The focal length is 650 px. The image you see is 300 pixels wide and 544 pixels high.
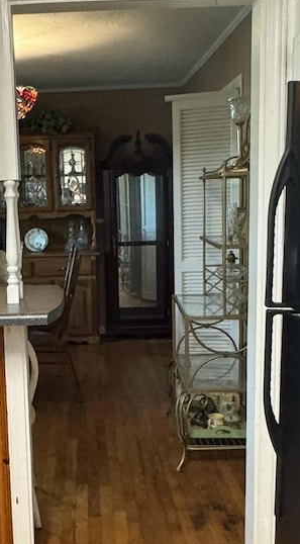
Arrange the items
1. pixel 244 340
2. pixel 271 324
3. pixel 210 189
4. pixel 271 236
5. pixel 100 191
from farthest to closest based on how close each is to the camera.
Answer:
pixel 100 191, pixel 210 189, pixel 244 340, pixel 271 324, pixel 271 236

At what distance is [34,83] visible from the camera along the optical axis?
613cm

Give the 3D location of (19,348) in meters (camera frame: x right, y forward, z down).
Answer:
(-0.46, 2.31, 0.27)

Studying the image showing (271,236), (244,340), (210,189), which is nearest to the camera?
(271,236)

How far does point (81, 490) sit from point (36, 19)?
2.60 m

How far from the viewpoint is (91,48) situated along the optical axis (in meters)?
4.72

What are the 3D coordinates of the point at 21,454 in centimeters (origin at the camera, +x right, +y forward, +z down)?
(-47, 235, 67)

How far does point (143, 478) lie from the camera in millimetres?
3302

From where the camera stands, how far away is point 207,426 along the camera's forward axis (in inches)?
138

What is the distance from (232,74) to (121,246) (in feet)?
9.20

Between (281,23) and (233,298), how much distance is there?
6.25ft

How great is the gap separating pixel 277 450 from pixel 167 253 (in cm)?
473

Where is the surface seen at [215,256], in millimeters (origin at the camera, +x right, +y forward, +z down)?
(427, 4170, -99)

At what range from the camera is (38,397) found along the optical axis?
4.60m

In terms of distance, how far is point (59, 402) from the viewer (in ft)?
14.8

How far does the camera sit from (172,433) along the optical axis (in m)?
3.91

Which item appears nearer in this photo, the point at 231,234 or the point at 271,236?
the point at 271,236

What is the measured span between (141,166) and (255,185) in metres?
4.00

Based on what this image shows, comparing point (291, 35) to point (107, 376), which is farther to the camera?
point (107, 376)

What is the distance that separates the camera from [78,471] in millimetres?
3393

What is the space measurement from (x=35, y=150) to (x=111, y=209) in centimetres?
90

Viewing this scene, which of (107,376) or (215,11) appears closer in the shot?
(215,11)

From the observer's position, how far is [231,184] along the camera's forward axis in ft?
12.8
